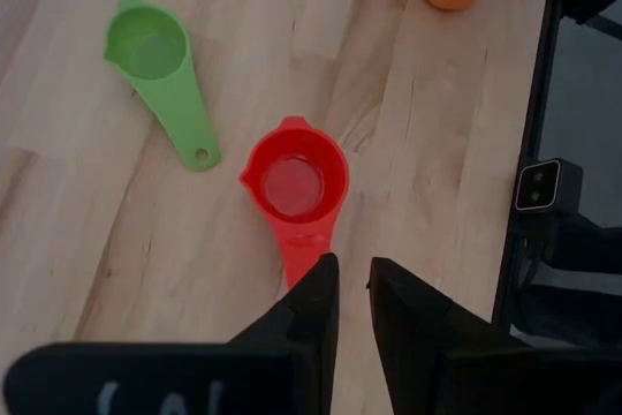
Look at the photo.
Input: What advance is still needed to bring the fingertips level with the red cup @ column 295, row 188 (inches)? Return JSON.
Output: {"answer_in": 8.2}
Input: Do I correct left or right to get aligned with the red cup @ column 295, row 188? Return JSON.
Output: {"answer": "left"}
